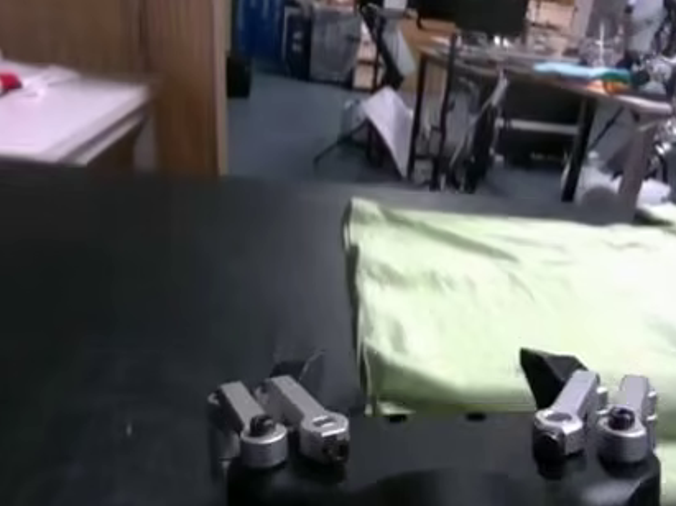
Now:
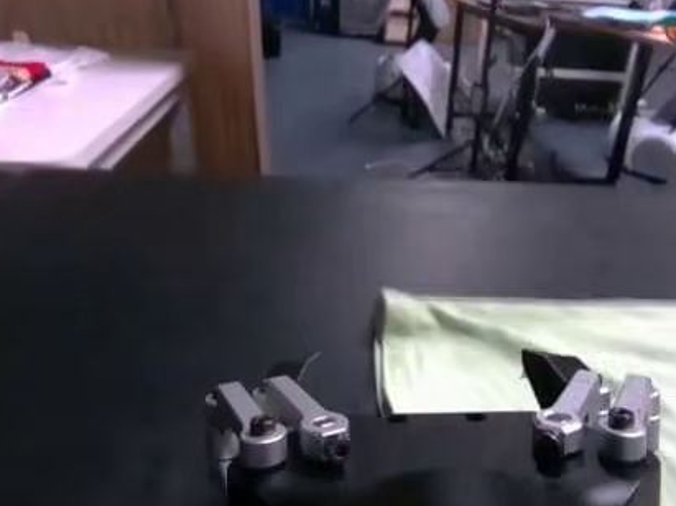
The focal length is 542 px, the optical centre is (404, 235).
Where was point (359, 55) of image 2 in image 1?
[327, 99]
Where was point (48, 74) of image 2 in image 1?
[19, 85]
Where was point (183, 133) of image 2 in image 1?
[147, 154]
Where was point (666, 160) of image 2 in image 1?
[611, 204]
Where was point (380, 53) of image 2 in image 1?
[347, 98]
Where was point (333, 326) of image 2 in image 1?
[260, 283]
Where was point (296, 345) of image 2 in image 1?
[227, 294]
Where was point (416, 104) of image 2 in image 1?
[380, 146]
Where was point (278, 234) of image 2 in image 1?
[222, 218]
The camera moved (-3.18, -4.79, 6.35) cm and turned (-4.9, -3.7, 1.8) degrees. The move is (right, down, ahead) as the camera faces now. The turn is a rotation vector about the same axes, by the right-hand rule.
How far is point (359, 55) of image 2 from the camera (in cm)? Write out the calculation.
In image 1: (327, 99)
Lens distortion: small
With the camera's turn undone = (327, 99) rotated by (4.9, 3.7, -1.8) degrees = (356, 52)
Shift in x = 356 - 359 = -3 px, too small to triangulate
Depth by eye ~ 515.8 cm
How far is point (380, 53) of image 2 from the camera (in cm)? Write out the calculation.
In image 1: (347, 98)
Lens distortion: small
With the camera's turn undone = (347, 98) rotated by (4.9, 3.7, -1.8) degrees = (376, 50)
Shift in x = 376 - 380 = -4 px, too small to triangulate
Depth by eye ~ 530.3 cm
